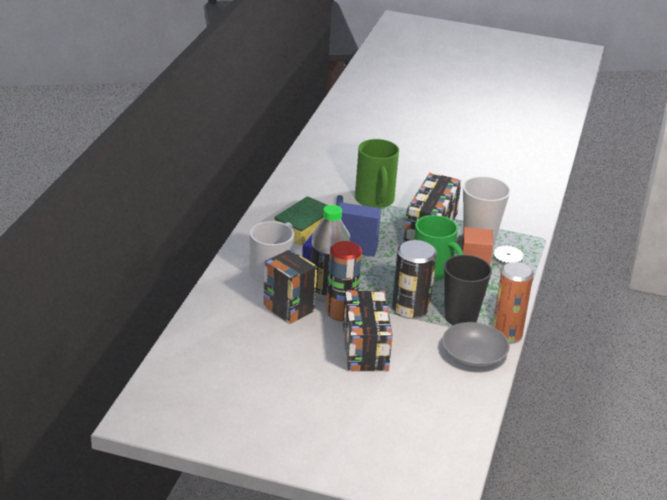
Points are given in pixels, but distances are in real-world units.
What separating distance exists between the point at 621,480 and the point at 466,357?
1042 mm

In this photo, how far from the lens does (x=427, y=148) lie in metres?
2.624

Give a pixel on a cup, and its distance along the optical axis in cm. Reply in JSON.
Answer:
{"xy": [484, 202], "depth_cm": 225.3}

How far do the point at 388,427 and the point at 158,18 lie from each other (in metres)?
2.790

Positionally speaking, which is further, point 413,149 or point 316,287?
point 413,149

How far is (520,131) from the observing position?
271.4 cm

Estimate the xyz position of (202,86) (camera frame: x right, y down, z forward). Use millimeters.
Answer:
(-259, -323, 2436)

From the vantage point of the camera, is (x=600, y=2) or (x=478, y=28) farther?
(x=600, y=2)

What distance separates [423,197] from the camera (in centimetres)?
229.9

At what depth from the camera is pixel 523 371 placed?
321.3 centimetres

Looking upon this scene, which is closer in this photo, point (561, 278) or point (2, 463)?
point (2, 463)

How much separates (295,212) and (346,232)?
243 millimetres

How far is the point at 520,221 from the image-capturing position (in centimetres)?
240.1

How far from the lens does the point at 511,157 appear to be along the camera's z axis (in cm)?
261.0

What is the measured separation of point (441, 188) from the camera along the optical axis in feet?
7.645

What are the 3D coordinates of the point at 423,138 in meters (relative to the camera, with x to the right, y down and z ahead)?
(0.195, -0.239, 2.660)

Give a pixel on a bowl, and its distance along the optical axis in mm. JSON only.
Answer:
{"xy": [475, 343], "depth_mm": 2061}

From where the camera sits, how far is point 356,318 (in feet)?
6.510

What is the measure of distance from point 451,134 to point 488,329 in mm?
724
